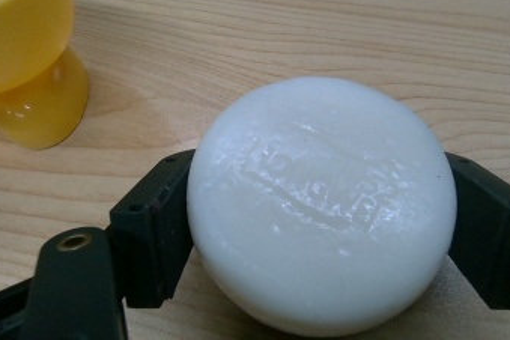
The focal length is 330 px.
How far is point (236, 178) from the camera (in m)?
0.071
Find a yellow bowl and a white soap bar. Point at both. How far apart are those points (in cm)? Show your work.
Yellow bowl: at (18, 8), depth ≈ 8.2 cm
White soap bar: at (322, 194), depth ≈ 6.8 cm
Gap in the image plane ≈ 8.8 cm
Depth gap = 8.2 - 6.8 = 1.4 cm
Distance = √(gap in the image plane² + depth gap²) = √(8.8² + 1.4²) = 8.9 cm
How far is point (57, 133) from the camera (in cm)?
12.1
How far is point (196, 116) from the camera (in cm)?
12.8
